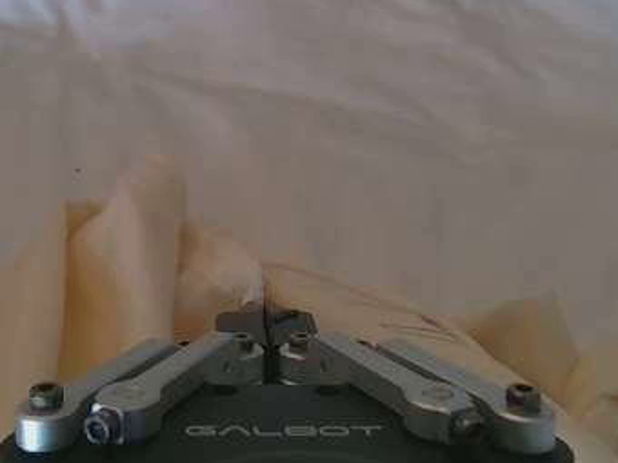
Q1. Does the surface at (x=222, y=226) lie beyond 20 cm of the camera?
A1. yep

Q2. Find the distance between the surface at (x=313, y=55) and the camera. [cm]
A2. I'd estimate 43.8 cm.

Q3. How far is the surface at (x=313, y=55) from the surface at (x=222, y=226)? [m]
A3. Around 0.159 m, point to point.

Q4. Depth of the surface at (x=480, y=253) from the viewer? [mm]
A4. Approximately 324 mm.

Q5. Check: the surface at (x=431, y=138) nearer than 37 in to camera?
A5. yep

